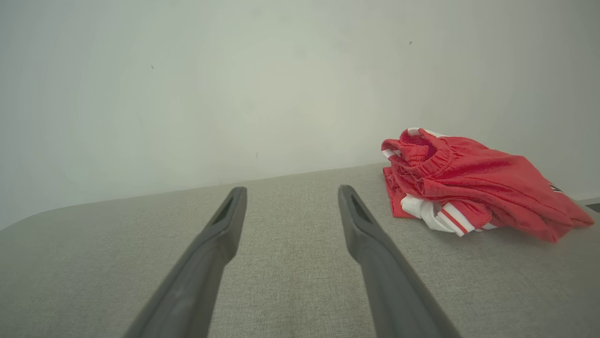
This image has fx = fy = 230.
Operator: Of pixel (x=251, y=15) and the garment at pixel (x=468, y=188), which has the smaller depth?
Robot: garment at pixel (x=468, y=188)
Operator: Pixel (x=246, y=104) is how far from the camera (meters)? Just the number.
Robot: 0.579
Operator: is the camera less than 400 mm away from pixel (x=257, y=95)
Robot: Nope
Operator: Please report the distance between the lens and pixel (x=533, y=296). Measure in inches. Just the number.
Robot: 7.3
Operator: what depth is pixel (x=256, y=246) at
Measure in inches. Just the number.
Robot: 11.0
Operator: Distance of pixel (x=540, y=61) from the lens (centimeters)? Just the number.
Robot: 51.2
